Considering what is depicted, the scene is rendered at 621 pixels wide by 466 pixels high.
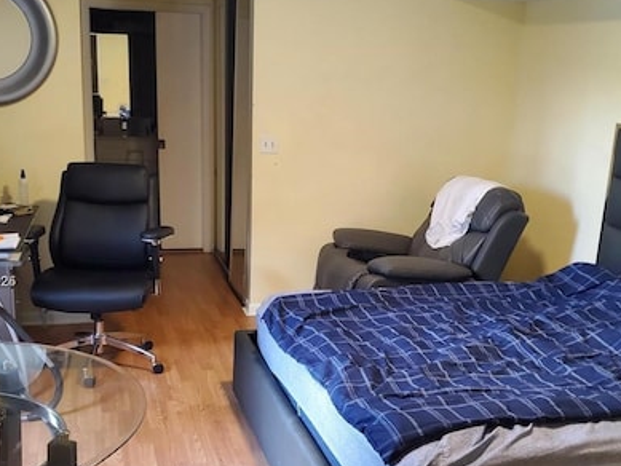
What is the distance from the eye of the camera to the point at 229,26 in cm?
536

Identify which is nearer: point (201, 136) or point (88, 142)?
point (88, 142)

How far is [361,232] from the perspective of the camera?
4631 mm

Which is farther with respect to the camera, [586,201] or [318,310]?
[586,201]

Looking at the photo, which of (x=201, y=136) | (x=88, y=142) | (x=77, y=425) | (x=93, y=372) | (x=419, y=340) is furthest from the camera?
(x=201, y=136)

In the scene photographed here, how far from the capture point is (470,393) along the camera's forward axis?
2.38 m

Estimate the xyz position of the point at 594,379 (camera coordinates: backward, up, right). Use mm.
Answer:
(-2551, -500, 972)

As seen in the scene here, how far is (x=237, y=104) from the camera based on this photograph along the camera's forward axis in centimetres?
523

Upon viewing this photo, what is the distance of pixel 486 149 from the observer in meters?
5.09

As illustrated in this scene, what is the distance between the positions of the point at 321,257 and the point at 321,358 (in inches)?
73.3

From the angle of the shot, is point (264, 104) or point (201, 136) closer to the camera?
point (264, 104)

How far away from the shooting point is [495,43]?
195 inches

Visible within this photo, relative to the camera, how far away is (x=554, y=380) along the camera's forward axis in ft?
8.37

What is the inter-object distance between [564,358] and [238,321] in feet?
8.01

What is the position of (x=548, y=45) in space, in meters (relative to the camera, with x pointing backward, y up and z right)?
(-4.66, 1.13, 1.45)

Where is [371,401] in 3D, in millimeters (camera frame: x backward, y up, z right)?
(-2289, -516, 186)

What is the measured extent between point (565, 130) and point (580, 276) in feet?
4.03

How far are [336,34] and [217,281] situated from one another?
2.00 meters

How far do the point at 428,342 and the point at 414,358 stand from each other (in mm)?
210

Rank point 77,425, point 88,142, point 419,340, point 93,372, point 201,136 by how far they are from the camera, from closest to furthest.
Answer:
1. point 77,425
2. point 93,372
3. point 419,340
4. point 88,142
5. point 201,136

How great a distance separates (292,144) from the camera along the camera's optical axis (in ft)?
15.6

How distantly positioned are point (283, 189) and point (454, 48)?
141cm

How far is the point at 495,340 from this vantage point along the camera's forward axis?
297 cm
